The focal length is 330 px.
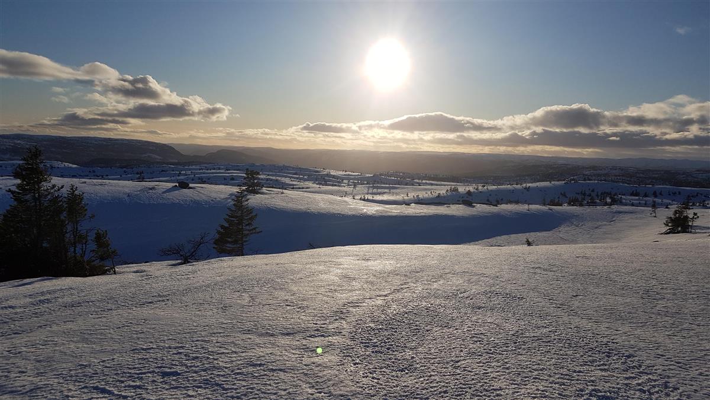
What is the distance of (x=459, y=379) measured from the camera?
3.92 meters

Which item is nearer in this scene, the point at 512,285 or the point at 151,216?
the point at 512,285

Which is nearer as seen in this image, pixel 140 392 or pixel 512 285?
pixel 140 392

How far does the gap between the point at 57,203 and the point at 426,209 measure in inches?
2374

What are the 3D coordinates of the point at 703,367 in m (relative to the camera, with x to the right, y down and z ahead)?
(4.42, 2.13, 4.18)

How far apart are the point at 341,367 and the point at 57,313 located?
21.7 ft

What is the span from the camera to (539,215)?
7056cm

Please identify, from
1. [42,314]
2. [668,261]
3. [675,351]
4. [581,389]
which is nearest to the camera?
[581,389]

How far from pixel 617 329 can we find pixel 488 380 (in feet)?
9.78

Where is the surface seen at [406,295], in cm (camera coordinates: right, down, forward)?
(110, 203, 700)

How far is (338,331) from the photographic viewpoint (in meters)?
5.23

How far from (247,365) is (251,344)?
0.58m

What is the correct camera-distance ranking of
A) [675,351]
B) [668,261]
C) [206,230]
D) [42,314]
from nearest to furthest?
[675,351], [42,314], [668,261], [206,230]

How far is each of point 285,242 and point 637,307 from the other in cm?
4580

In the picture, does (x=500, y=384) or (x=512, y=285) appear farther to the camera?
(x=512, y=285)

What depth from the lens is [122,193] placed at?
60156 millimetres

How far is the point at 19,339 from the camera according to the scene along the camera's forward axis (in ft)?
18.2

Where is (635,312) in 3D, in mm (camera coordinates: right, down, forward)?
(5102, 2043, 5977)

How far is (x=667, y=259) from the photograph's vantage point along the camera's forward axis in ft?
32.2

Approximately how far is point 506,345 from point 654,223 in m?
76.3

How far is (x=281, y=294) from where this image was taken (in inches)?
285

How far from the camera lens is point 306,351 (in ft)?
15.1

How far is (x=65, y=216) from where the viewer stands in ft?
72.3
